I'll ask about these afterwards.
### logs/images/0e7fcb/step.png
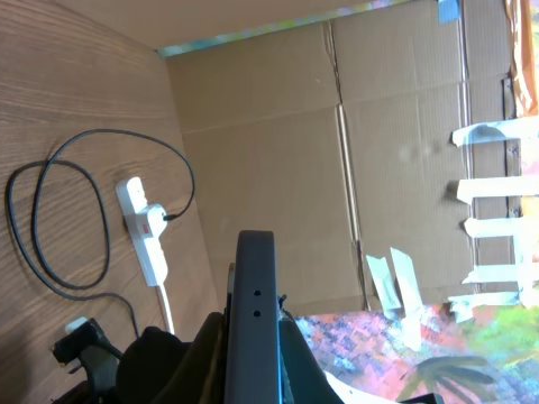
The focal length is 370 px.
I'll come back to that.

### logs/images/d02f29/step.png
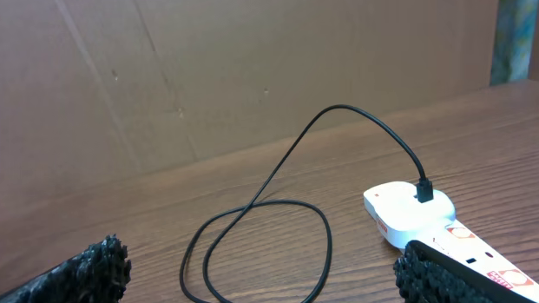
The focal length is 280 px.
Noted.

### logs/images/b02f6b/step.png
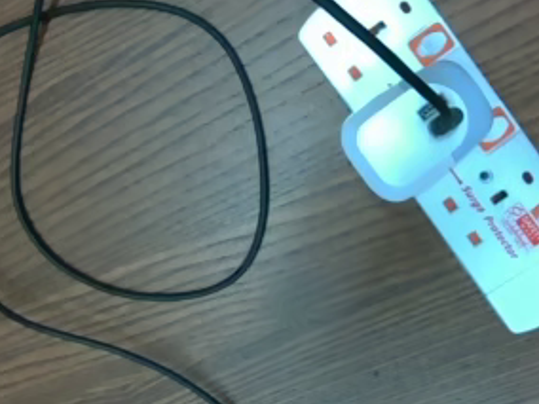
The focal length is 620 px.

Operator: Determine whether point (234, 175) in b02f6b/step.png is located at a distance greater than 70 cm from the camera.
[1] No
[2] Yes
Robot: [1] No
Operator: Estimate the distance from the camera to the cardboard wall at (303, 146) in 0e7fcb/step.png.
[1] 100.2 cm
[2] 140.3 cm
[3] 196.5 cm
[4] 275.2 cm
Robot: [1] 100.2 cm
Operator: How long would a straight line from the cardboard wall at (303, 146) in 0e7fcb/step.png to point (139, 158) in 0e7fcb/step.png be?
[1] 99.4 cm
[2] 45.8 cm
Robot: [2] 45.8 cm
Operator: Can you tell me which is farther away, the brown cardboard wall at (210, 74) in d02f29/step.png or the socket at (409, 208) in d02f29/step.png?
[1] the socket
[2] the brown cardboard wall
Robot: [2] the brown cardboard wall
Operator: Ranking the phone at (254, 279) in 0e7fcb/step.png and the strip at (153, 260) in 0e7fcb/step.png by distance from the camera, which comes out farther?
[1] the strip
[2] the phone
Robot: [1] the strip
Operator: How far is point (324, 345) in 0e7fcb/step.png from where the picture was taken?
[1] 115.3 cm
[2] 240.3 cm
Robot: [1] 115.3 cm
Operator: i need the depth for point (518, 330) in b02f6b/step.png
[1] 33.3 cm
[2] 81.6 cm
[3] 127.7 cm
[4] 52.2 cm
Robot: [1] 33.3 cm
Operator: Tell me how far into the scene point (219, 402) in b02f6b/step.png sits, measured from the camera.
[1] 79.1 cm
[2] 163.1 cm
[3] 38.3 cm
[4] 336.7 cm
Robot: [3] 38.3 cm
